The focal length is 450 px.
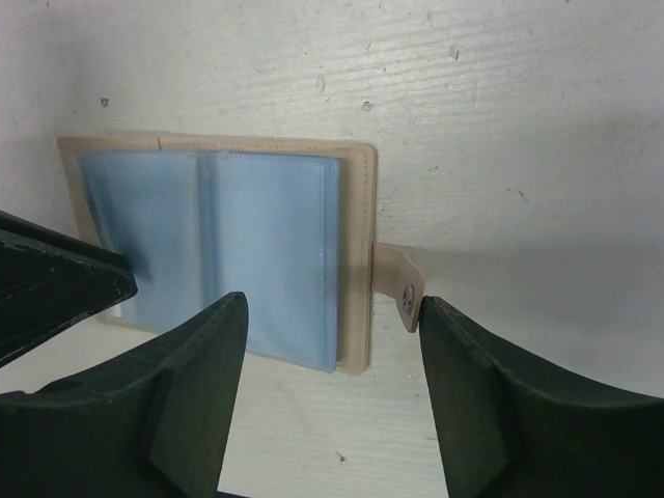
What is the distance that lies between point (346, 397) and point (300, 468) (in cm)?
5.5

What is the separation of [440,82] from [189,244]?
13.6 centimetres

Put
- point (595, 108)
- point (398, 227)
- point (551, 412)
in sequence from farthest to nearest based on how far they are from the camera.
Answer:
point (398, 227)
point (595, 108)
point (551, 412)

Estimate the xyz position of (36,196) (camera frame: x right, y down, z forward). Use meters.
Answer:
(-0.164, -0.029, 0.251)

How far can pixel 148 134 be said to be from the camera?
216 millimetres

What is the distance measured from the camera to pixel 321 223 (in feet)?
0.640

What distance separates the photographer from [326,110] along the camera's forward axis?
0.185 m

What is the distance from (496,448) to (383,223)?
0.396 ft

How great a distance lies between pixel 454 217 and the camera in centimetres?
17.9

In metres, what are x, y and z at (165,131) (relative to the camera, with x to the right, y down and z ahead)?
(-0.078, -0.055, 0.213)

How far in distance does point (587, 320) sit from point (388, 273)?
80 mm

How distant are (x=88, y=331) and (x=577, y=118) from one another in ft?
0.893

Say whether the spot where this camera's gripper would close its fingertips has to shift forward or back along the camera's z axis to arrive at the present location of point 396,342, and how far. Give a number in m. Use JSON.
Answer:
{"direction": "forward", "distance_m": 0.053}

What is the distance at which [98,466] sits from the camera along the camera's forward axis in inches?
2.29

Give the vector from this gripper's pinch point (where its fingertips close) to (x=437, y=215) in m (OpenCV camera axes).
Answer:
(0.042, -0.032, 0.031)

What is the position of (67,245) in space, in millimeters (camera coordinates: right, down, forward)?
(-122, -2, 209)

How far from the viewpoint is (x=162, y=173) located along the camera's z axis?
217 mm

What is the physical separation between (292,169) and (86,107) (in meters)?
0.115

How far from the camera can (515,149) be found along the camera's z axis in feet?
0.541

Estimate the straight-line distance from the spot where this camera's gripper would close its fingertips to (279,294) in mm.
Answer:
62

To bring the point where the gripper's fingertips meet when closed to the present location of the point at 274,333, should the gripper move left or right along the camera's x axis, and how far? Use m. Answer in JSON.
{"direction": "left", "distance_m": 0.027}

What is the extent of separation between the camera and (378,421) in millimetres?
216

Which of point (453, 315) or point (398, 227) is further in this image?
point (398, 227)

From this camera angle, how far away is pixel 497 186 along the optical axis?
0.559 feet

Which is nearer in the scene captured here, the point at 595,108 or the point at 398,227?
the point at 595,108

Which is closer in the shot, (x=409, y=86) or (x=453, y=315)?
(x=453, y=315)

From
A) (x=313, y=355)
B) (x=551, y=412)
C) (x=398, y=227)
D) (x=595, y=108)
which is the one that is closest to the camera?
(x=551, y=412)
